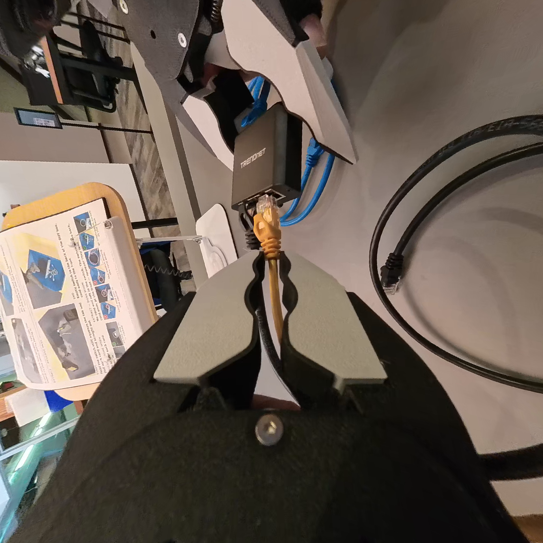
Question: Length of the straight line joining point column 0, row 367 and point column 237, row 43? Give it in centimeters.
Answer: around 437.1 cm

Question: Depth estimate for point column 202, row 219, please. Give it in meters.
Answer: around 0.495 m

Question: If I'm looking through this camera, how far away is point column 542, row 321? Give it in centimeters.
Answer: around 13.5 cm

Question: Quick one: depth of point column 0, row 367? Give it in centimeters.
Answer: around 274.7 cm

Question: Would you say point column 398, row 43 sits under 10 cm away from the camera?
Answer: no

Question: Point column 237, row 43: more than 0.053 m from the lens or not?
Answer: yes

